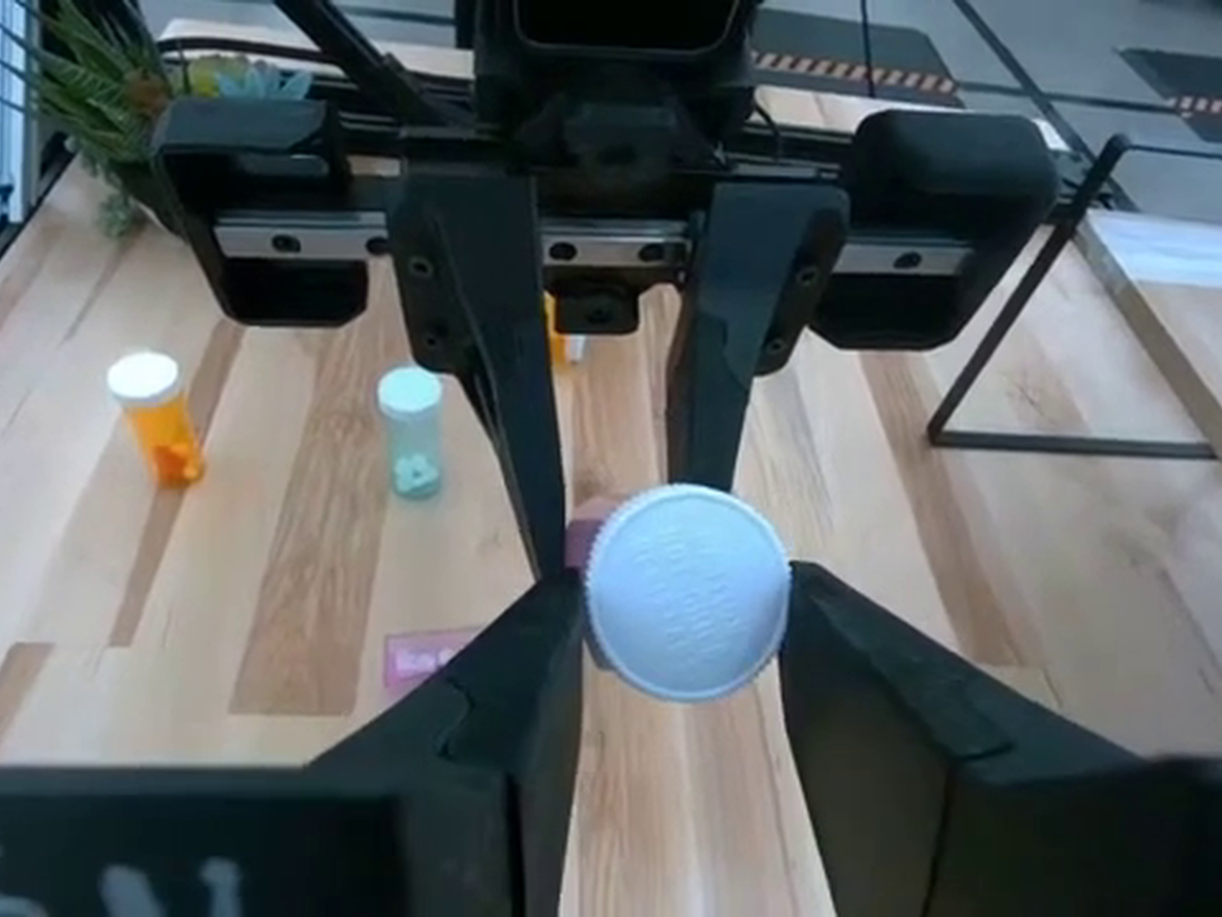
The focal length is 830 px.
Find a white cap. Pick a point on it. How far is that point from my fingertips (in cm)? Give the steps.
Where the fingertips would meet: pixel (677, 603), depth ≈ 10.9 cm
White cap: pixel (691, 561), depth ≈ 10.0 cm
Forward = object depth - fingertip depth = 10.0 - 10.9 = -0.9 cm
Right of the fingertips ≈ 0.1 cm
Down from the fingertips ≈ -0.7 cm
Total distance = sqrt(forward^2 + right^2 + down^2) = sqrt((-0.9)^2 + 0.1^2 + (-0.7)^2) = 1.1 cm
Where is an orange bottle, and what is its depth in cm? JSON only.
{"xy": [146, 380], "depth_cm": 33.4}
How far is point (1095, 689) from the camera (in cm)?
37.0
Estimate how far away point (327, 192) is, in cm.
17.4
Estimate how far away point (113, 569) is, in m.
0.34
